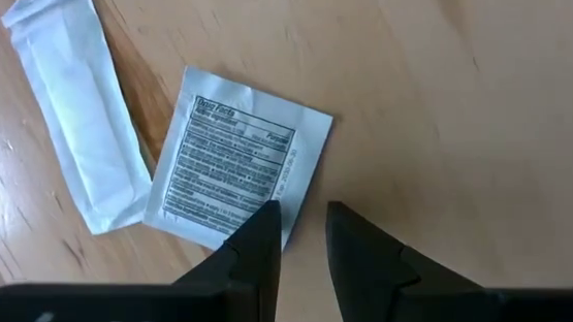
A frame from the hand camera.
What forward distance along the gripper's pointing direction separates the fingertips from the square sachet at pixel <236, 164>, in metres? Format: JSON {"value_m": 0.007}
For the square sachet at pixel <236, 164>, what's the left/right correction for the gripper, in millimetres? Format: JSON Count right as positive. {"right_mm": -23}
